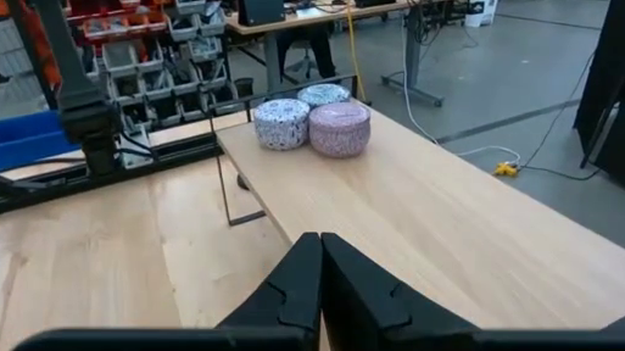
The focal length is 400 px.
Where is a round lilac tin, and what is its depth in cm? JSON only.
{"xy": [340, 121], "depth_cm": 38.7}
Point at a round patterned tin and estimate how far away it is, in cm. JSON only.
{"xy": [280, 115], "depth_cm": 41.5}
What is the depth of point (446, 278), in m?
0.26
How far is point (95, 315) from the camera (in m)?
0.45
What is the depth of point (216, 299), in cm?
45.3
